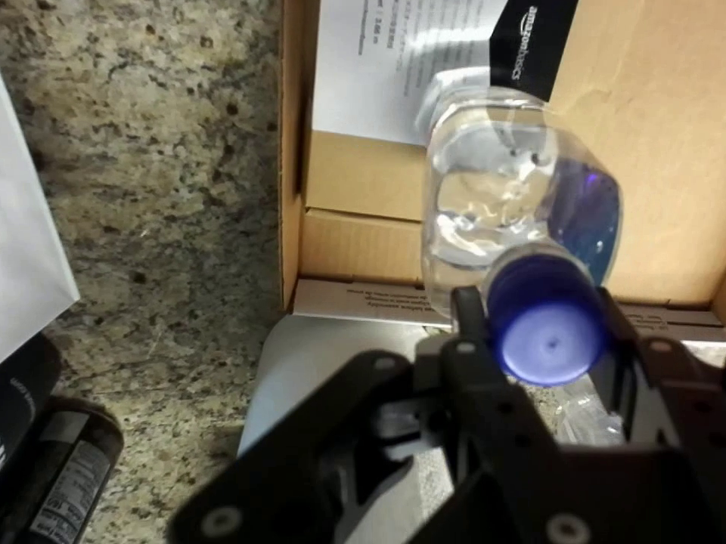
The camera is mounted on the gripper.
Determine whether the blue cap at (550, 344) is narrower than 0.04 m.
Yes.
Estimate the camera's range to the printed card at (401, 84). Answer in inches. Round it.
12 in.
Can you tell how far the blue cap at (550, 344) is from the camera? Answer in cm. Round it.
14 cm.
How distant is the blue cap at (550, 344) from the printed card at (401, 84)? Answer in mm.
196 mm.
